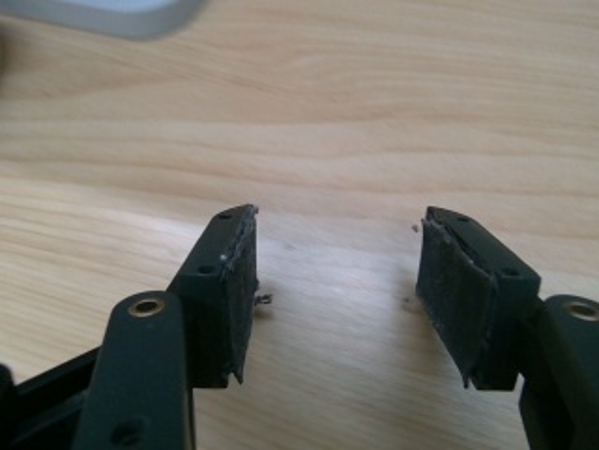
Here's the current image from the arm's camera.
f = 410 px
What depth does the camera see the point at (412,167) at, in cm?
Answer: 13.3 cm
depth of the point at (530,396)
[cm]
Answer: 6.5 cm
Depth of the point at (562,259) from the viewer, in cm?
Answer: 11.5 cm
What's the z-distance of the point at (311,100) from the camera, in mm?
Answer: 150 mm
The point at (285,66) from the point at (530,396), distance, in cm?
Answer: 13.8 cm
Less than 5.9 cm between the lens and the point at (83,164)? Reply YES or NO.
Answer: NO
